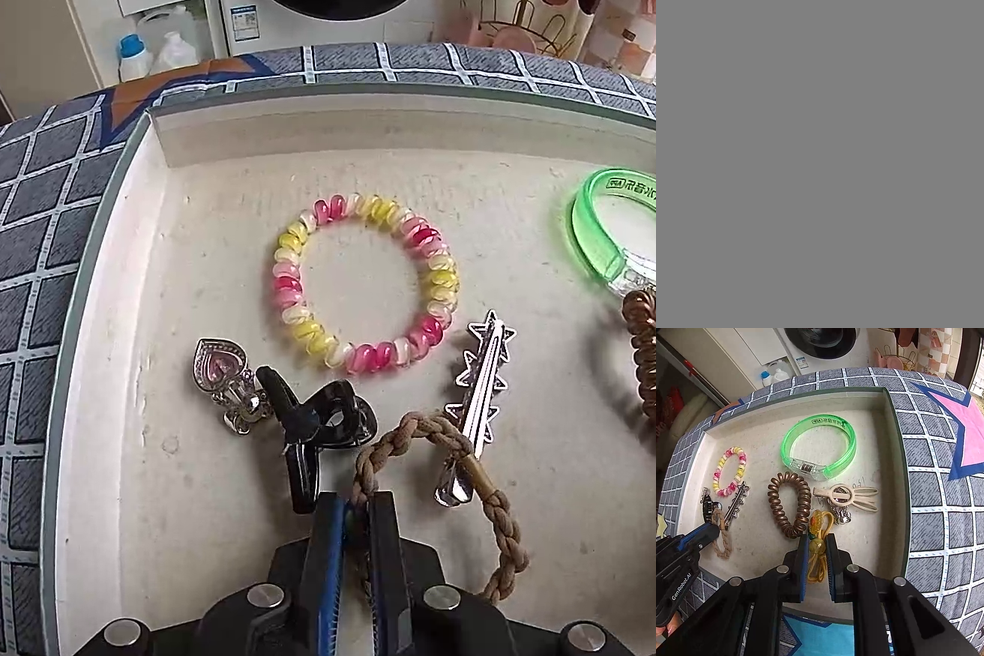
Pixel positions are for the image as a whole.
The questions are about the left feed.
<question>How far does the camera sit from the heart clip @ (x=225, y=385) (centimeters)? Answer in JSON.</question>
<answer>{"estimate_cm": 14.0}</answer>
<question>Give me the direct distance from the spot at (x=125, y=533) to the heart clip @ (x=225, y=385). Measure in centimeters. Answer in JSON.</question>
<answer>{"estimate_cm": 5.7}</answer>
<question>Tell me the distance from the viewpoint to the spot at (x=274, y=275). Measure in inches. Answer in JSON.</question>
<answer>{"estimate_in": 6.1}</answer>
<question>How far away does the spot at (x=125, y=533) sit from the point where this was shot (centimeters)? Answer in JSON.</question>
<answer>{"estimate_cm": 12.4}</answer>
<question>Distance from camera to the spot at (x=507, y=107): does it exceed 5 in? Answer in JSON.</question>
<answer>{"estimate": true}</answer>
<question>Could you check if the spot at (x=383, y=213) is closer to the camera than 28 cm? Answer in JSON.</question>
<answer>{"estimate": true}</answer>
